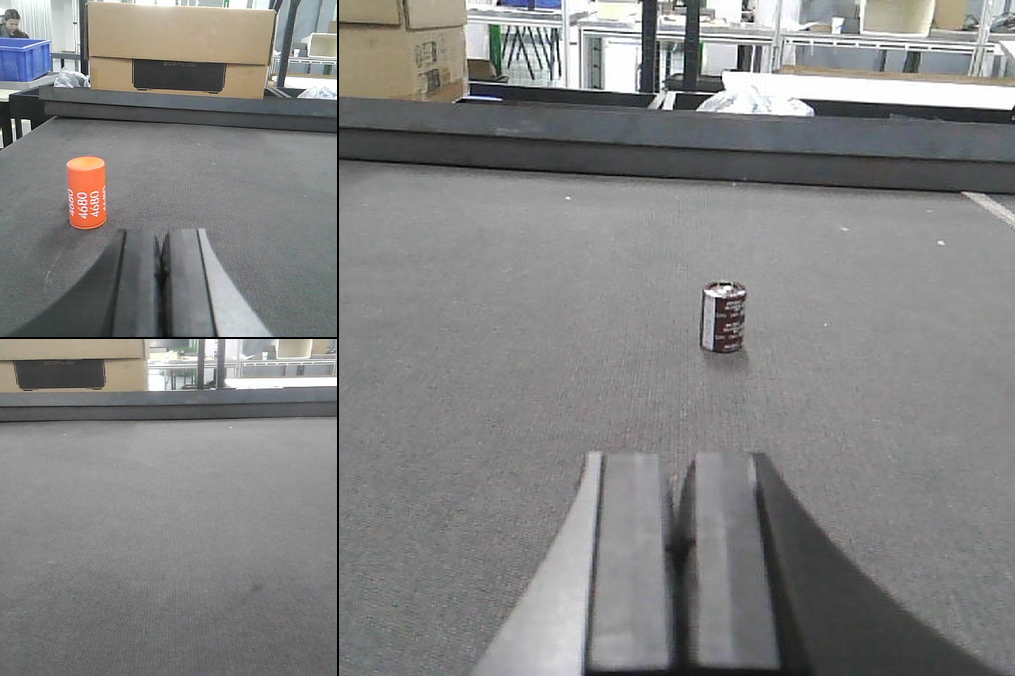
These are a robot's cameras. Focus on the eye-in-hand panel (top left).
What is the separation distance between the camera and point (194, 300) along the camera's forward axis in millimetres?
79

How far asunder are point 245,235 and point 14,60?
1.453 m

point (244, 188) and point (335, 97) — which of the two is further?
point (335, 97)

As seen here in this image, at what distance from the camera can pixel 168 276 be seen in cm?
8.7

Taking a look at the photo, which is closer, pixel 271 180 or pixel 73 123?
pixel 271 180

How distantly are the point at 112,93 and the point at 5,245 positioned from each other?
1.944ft

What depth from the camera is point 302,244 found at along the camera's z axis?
42.7cm

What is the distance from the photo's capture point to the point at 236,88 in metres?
0.949

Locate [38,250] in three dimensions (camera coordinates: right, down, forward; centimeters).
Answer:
(-14.5, 9.1, 38.7)

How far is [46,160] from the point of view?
0.652 m

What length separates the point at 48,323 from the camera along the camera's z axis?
69 millimetres

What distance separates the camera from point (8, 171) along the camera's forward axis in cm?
59.2

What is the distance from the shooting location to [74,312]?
0.241 feet

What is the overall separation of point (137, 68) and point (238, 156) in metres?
0.391

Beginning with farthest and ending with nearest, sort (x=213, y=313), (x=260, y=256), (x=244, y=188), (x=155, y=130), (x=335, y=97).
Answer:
(x=335, y=97), (x=155, y=130), (x=244, y=188), (x=260, y=256), (x=213, y=313)

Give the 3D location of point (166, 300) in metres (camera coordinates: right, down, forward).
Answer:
(0.000, 0.030, 0.080)

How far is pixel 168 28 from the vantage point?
0.868 meters

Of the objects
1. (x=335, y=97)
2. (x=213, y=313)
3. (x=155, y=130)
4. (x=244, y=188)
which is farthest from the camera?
(x=335, y=97)

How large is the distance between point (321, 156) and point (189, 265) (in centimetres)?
71.1

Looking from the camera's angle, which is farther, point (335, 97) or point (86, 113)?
point (335, 97)

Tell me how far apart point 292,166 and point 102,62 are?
21.52 inches

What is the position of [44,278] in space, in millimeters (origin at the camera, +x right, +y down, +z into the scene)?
(-122, 108, 345)
